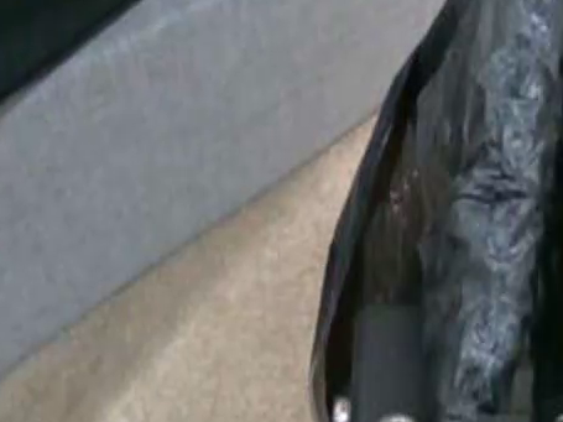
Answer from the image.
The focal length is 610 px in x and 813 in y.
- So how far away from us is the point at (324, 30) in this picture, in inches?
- 21.0 in
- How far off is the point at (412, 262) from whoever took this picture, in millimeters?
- 115 mm
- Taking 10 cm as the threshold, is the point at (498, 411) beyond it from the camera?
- nope
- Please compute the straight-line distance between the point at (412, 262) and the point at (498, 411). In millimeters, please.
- 36 mm
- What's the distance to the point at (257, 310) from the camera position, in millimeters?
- 532 mm
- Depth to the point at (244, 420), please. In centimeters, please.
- 48.2 cm
